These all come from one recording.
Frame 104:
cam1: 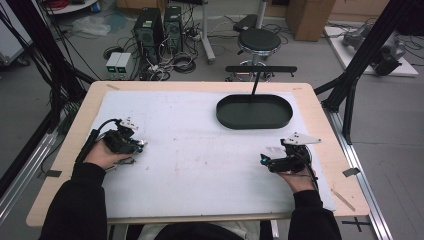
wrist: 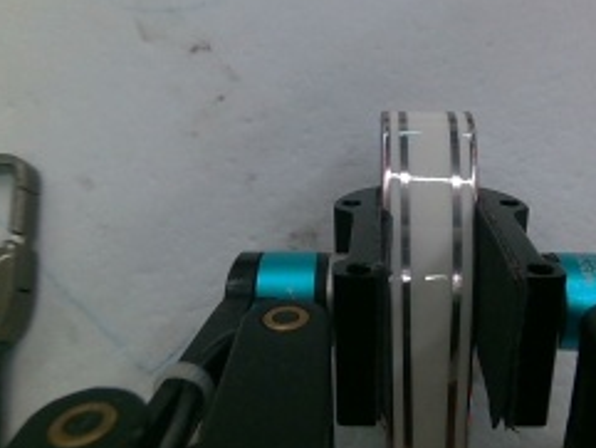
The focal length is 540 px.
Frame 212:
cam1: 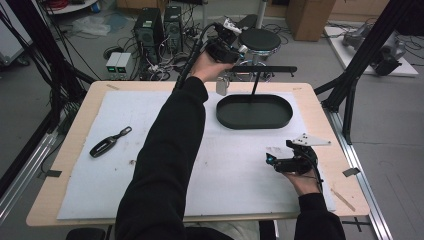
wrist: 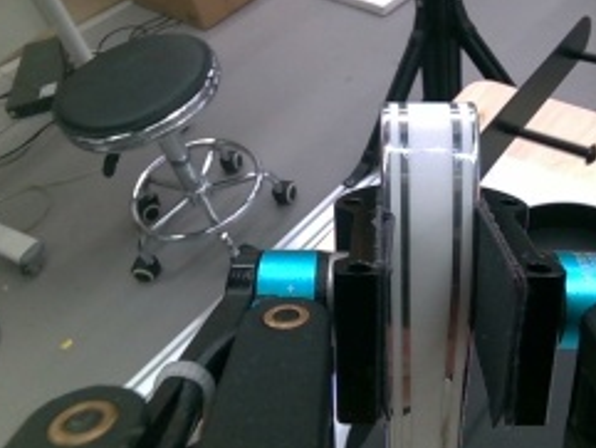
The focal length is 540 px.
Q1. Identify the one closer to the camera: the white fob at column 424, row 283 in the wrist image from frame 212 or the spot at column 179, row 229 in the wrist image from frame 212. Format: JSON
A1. {"answer": "white fob at column 424, row 283 in the wrist image from frame 212"}

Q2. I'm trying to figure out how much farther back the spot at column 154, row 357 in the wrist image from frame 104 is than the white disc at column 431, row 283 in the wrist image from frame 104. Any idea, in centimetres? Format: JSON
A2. {"answer_cm": 3.8}

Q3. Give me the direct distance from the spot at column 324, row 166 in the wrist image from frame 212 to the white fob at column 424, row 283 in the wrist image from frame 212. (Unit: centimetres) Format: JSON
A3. {"answer_cm": 137.8}

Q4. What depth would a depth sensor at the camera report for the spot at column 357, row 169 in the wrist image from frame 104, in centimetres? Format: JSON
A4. {"answer_cm": 12.1}

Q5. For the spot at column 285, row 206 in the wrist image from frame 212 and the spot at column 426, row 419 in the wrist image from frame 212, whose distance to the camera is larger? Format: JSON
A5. {"answer": "spot at column 285, row 206 in the wrist image from frame 212"}

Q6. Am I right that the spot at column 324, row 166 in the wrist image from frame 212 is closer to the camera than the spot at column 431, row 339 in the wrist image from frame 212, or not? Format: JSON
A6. {"answer": false}

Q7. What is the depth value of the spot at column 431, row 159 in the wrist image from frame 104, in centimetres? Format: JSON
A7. {"answer_cm": 8.5}

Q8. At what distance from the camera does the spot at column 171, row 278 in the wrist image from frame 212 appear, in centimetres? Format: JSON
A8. {"answer_cm": 131.9}

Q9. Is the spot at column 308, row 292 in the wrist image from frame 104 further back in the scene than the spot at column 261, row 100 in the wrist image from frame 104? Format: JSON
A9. {"answer": false}

